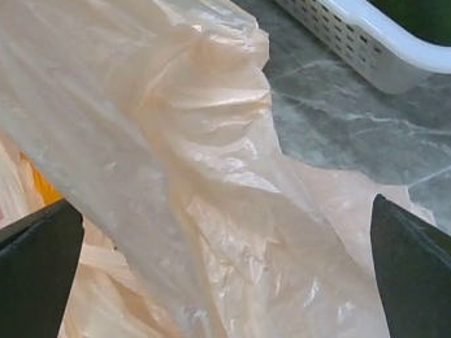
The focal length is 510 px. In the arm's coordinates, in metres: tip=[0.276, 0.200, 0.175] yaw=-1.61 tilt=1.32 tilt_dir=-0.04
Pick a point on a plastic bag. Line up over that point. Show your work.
Plastic bag: pixel (229, 326)
Spot straight below the gripper: (227, 238)
Error right in the image ≈ 0.000 m
Error up in the image ≈ -0.028 m
Image right, in the arm's axes = (cos(yaw), sin(yaw)) = (cos(-1.61), sin(-1.61)) = (-0.039, -0.999)
Image up, in the arm's axes = (-sin(yaw), cos(yaw)) = (0.999, -0.039)
Move = error right × image right + error up × image up = 0.000 × (-0.039, -0.999) + (-0.028) × (0.999, -0.039) = (-0.028, 0.001) m
Target = tip + move = (0.276, 0.200) + (-0.028, 0.001) = (0.248, 0.201) m
Length of the move = √((-0.028)² + 0.001²) = 0.028 m
Already lined up (within 0.02 m)? 0.028 ≥ 0.02, so no
